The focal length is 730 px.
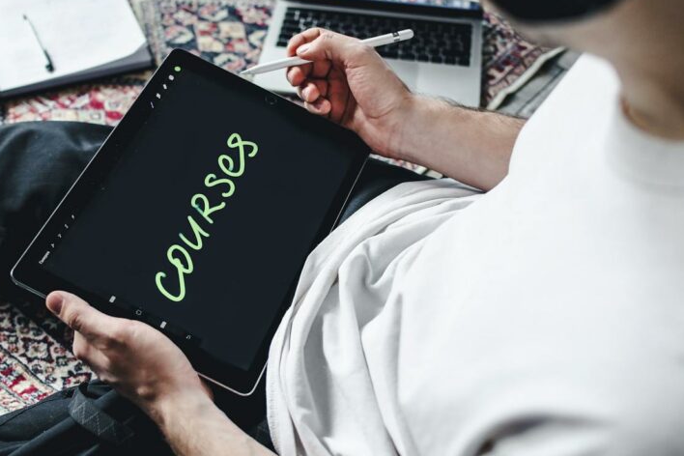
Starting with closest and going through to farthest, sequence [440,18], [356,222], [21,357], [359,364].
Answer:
1. [359,364]
2. [356,222]
3. [21,357]
4. [440,18]

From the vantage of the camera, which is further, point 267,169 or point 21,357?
point 21,357

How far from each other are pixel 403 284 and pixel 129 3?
1.07m

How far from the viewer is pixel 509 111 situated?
4.50 feet

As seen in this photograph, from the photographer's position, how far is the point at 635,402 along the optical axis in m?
0.43

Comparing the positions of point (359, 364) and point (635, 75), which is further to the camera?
point (359, 364)

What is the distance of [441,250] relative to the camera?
664 mm

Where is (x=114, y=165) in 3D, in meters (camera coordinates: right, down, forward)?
(-0.26, -0.07, 0.82)

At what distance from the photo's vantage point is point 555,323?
49 centimetres

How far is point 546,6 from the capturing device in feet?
1.13

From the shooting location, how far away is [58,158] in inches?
38.2

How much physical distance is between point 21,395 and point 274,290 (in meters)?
0.47

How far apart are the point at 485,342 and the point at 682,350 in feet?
0.47

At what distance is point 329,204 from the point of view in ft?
2.89

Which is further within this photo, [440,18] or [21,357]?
[440,18]

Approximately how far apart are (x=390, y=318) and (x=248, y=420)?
0.82 ft

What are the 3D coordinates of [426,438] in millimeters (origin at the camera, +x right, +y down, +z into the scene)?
(65, 162, 563)

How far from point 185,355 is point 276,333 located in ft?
0.33

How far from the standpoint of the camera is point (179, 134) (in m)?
0.86

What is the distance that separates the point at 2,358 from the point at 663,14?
1.00 metres

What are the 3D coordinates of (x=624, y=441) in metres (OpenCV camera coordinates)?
(0.16, 0.12, 0.42)

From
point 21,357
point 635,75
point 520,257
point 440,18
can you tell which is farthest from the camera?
point 440,18

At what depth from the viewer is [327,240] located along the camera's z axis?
2.74 feet
